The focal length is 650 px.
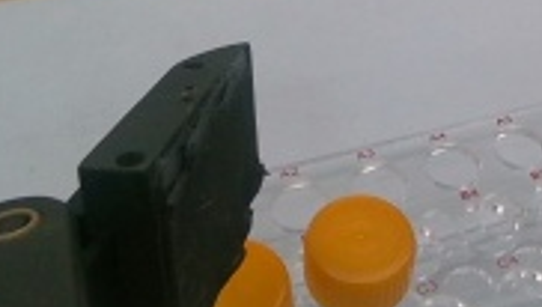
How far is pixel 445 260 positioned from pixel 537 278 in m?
0.025

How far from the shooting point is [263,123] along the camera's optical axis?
12.18 inches

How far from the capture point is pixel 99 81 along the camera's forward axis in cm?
33.7

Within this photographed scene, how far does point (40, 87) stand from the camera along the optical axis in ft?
1.105

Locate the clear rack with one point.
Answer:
(540, 242)

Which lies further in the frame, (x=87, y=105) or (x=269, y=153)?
(x=87, y=105)

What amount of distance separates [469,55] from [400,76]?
4.2 cm

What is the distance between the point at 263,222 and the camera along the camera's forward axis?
0.188 m

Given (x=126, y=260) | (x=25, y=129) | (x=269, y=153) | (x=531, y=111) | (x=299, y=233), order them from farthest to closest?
(x=25, y=129) → (x=269, y=153) → (x=531, y=111) → (x=299, y=233) → (x=126, y=260)

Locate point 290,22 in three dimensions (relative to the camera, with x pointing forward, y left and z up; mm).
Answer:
(358, -11, 73)

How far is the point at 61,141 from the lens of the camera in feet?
1.023

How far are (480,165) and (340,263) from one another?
93 mm

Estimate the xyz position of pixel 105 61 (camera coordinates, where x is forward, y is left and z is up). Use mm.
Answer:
(347, 82, 48)

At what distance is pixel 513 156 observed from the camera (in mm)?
195

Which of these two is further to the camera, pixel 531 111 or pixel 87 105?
pixel 87 105

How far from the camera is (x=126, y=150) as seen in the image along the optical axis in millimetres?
73

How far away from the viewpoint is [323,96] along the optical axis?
0.318 meters

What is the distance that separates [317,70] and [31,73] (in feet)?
0.461
